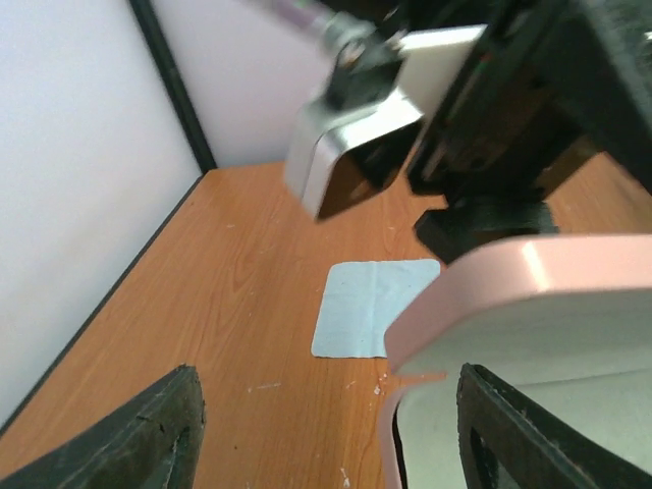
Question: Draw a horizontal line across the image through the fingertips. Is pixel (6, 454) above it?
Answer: no

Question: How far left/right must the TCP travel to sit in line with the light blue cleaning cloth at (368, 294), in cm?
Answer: 4.7 right

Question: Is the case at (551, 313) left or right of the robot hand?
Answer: right

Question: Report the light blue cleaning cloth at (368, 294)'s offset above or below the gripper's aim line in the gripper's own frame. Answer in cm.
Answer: 17.0 down

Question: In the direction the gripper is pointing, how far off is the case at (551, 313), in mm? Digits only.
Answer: 7

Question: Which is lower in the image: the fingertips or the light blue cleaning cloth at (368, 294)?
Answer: the fingertips

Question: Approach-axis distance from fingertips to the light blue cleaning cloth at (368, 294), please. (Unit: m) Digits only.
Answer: 0.319

